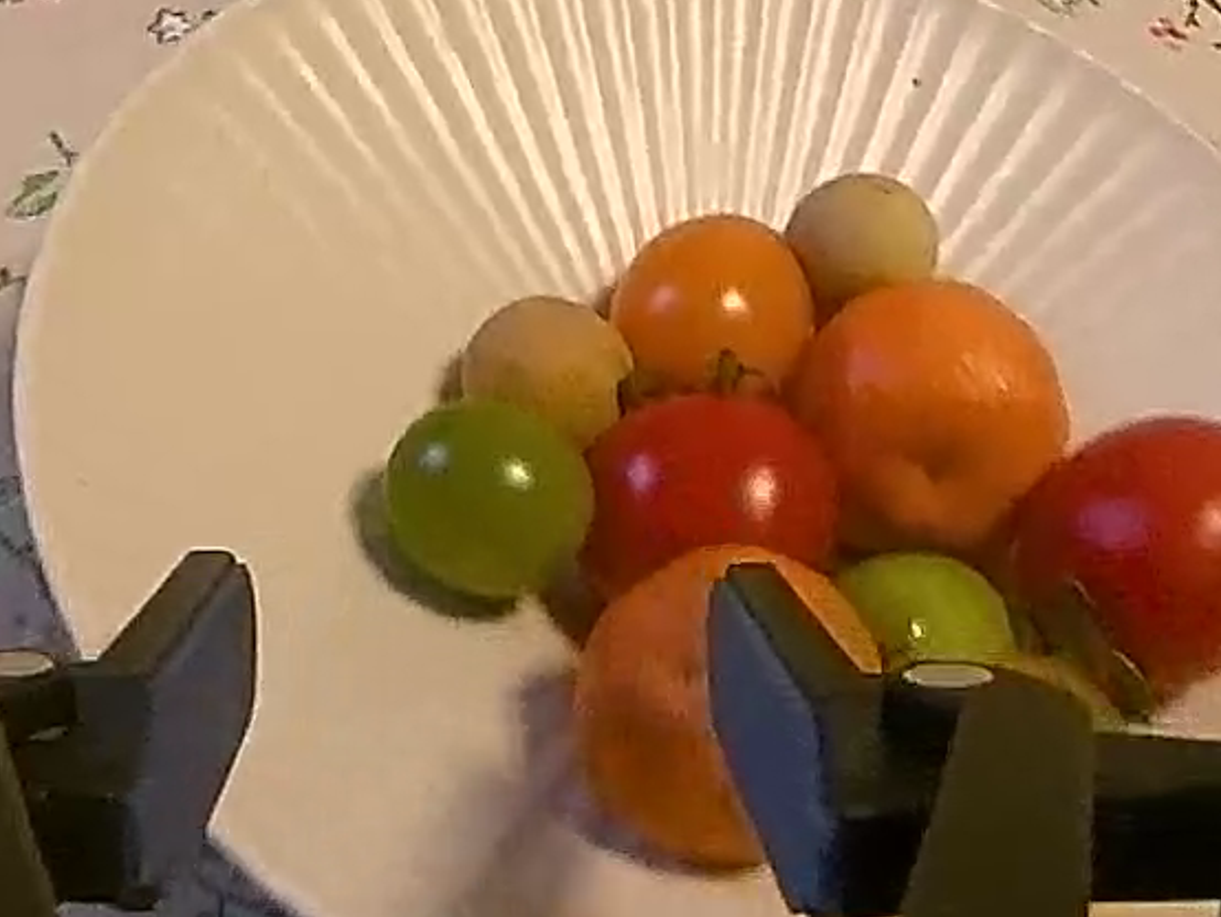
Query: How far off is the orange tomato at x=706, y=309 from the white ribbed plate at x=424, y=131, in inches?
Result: The distance is about 2 inches.
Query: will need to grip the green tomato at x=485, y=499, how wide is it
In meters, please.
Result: About 0.03 meters, judging by the image.
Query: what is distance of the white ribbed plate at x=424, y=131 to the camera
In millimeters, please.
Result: I'd estimate 263 millimeters.
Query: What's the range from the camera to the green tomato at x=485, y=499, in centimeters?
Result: I'd estimate 21 centimeters.
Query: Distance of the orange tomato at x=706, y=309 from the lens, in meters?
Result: 0.24 meters or so.
